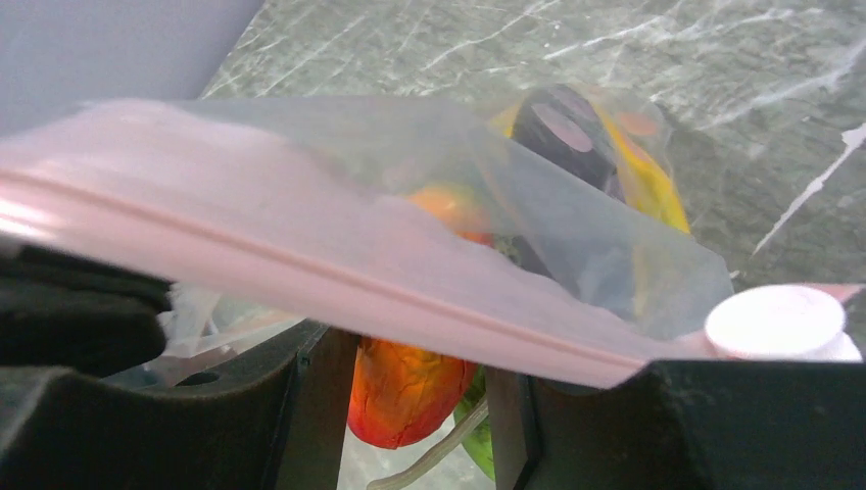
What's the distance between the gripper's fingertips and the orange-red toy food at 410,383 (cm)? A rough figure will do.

3 cm

